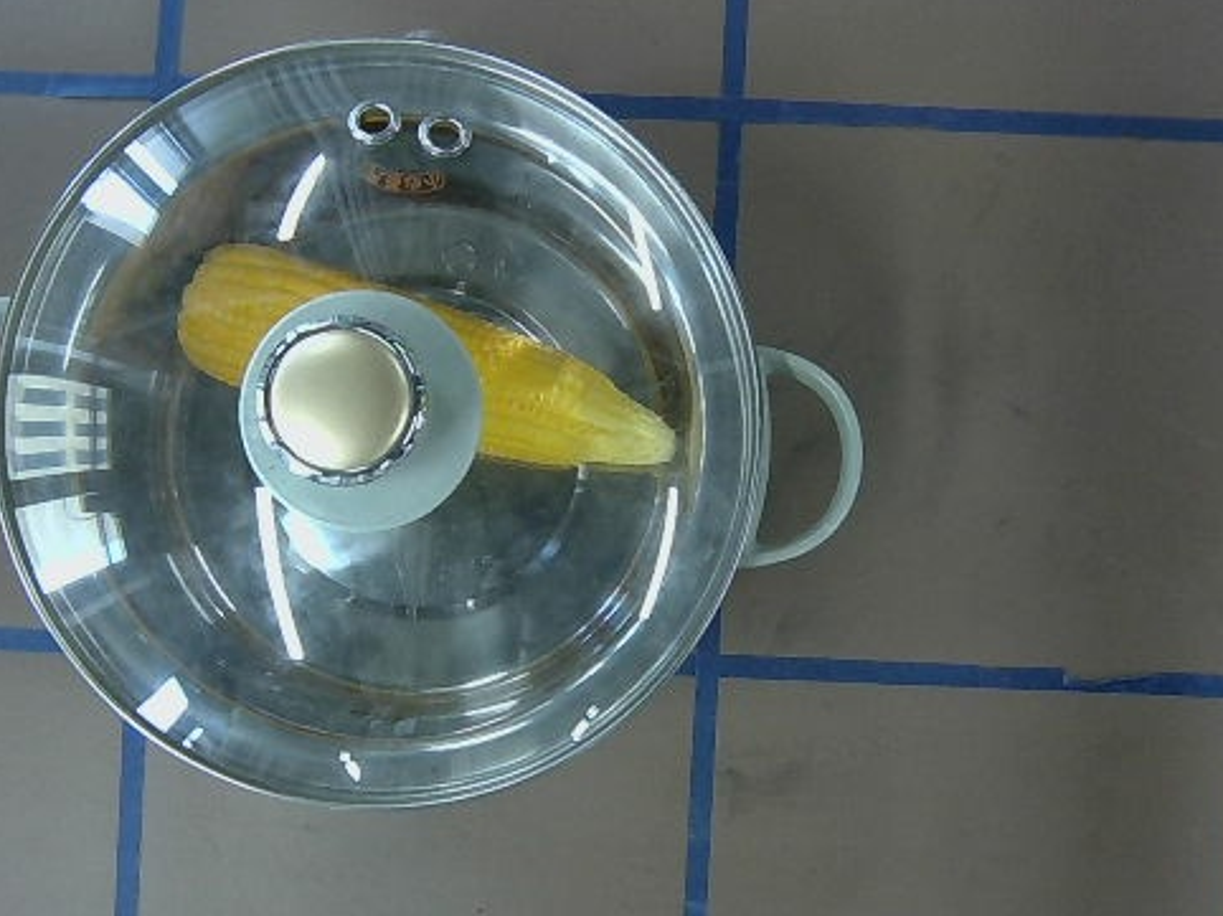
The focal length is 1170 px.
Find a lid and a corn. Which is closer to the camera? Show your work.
Lid: pixel (376, 399), depth: about 30.8 cm
Corn: pixel (551, 412), depth: about 41.5 cm
Compare the depths: 30.8 < 41.5
Closer: lid
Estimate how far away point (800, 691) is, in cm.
50.3
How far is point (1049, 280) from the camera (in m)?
0.50
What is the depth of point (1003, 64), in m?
0.50
